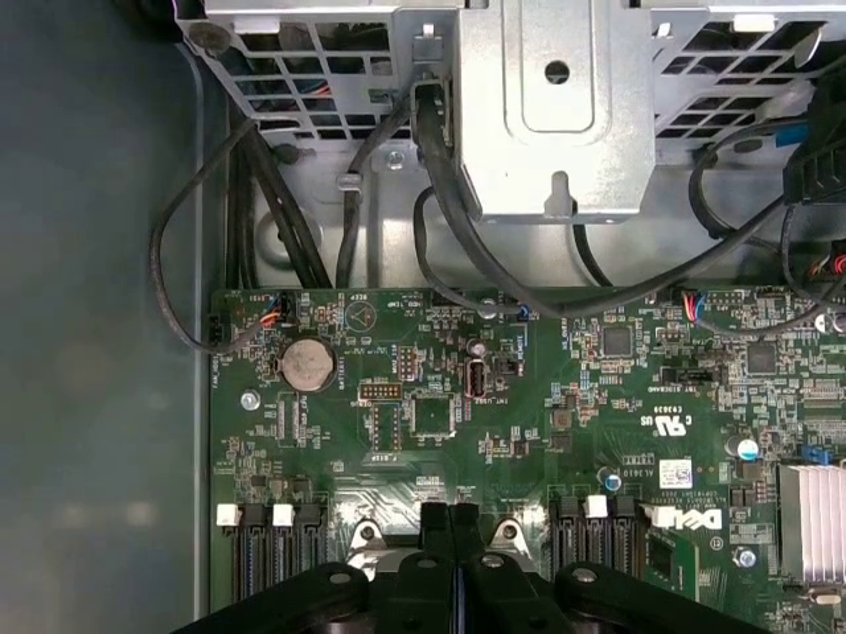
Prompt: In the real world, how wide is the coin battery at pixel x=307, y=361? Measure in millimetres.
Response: roughly 22 mm

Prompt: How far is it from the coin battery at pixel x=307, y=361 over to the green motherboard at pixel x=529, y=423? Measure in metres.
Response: Close to 0.090 m.

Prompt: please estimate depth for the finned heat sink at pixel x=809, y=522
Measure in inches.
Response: The finned heat sink at pixel x=809, y=522 sits about 7.7 in away.

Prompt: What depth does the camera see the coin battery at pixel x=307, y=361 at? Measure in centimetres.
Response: 20.3 cm from the camera.

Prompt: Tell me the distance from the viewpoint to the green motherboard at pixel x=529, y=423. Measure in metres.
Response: The depth is 0.208 m.

